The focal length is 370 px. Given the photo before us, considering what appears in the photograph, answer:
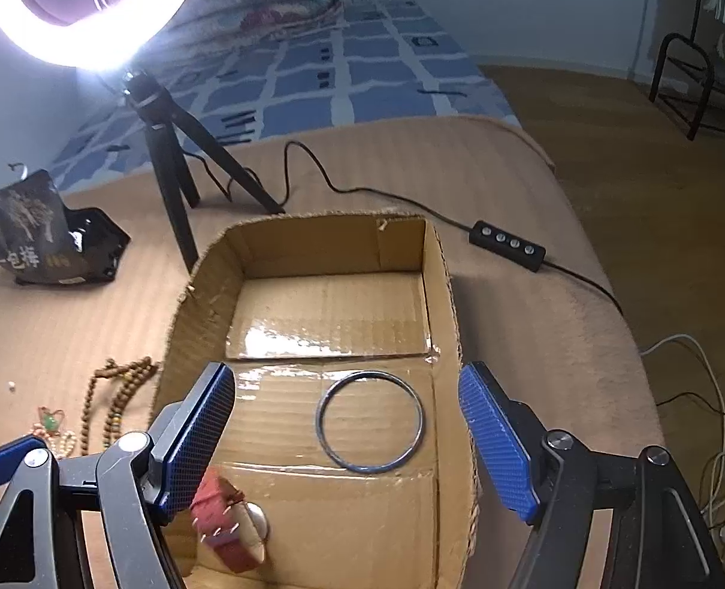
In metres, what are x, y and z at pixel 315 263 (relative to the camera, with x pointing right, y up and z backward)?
(-0.038, 0.025, -0.297)

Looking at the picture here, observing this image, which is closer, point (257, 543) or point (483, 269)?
point (257, 543)

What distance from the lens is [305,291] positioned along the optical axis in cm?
29.7

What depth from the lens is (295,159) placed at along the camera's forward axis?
0.421m

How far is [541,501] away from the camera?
6.1 centimetres

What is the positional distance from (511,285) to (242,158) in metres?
0.363

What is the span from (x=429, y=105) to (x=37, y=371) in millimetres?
621

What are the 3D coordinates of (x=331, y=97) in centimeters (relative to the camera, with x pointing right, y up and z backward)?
(-4.9, 32.2, -54.2)

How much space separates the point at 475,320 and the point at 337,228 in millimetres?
126

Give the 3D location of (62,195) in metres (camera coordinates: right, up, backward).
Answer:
(-0.545, 0.171, -0.487)

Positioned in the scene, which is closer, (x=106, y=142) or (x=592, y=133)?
(x=106, y=142)

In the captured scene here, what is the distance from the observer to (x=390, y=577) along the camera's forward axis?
17.0 cm

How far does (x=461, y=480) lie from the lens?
0.166 m

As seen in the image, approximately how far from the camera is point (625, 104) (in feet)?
3.564

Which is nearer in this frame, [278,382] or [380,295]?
[278,382]

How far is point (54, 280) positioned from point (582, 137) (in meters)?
1.353

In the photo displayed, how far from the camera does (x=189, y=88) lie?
67.2 centimetres

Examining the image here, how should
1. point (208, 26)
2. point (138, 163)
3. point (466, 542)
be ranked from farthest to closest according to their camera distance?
point (208, 26)
point (138, 163)
point (466, 542)

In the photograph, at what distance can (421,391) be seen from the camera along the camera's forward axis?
24.1 centimetres

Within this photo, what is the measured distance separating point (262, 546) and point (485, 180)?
0.384 meters

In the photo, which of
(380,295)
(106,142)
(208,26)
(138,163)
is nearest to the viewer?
(380,295)

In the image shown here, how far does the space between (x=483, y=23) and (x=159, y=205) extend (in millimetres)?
1462

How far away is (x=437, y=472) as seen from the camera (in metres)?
0.207
